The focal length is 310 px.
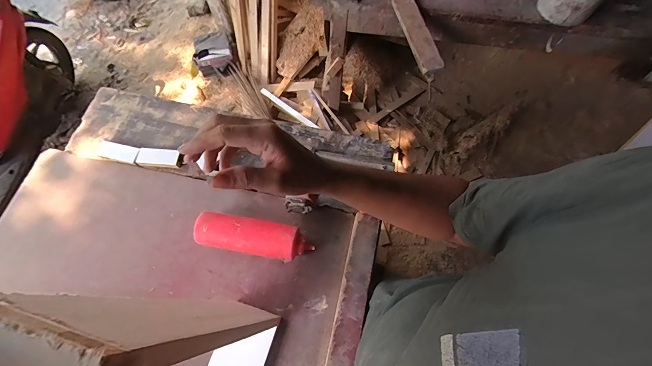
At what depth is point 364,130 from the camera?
1.78 m

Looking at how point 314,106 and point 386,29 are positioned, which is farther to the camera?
point 314,106

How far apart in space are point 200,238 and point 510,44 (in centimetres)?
132.1

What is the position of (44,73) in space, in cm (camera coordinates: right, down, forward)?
(-162.7, -63.2, 177.5)

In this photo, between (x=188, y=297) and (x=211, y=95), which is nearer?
(x=188, y=297)

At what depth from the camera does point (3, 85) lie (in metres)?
1.54

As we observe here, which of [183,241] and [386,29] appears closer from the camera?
[183,241]

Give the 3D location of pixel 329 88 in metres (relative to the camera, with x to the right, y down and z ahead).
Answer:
(0.017, -0.494, 1.597)

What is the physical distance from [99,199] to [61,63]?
2.07 metres

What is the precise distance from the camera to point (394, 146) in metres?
1.71

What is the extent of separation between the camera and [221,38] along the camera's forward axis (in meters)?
1.96

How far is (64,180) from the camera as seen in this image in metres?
0.74

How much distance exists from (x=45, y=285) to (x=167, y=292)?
0.765ft

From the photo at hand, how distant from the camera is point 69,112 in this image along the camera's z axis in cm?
198.3

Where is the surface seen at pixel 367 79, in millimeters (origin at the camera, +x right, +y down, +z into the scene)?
(265, -664, 1975)

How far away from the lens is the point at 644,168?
208mm

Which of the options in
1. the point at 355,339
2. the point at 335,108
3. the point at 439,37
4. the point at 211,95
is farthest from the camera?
the point at 211,95

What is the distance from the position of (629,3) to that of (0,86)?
273.3 cm

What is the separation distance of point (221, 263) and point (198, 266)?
49 millimetres

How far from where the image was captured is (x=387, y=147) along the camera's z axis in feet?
2.48

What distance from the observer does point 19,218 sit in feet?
2.36

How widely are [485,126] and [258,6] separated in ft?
4.73

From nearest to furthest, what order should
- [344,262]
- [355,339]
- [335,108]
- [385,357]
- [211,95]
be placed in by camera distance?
[385,357], [355,339], [344,262], [335,108], [211,95]
